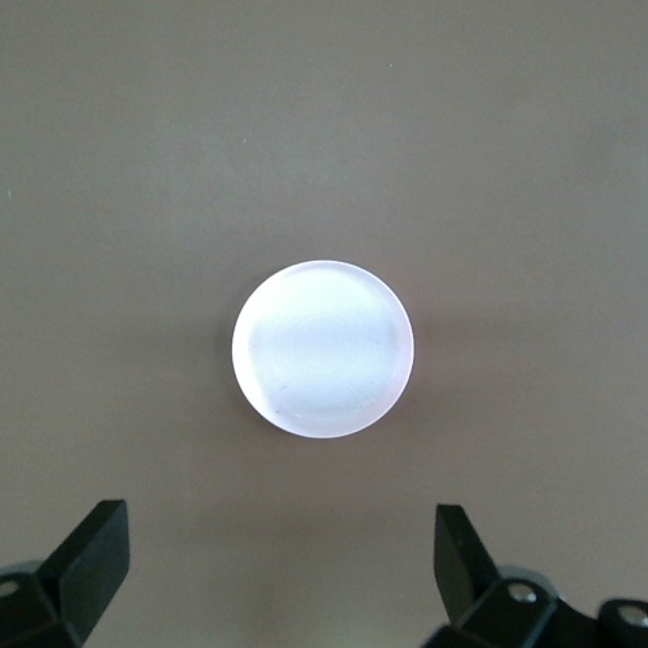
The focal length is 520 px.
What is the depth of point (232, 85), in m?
0.50
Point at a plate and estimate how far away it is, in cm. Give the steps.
Position in the image: (321, 334)
Opposite edges: (232, 349), (413, 349)
Apparent size = 413 - 232 = 181 px
Real size: about 18.5 cm
Depth = focal length * real size / apparent size = 520 * 18.5 / 181 = 53.1 cm
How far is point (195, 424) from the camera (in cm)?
55.8
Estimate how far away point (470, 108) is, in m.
0.51
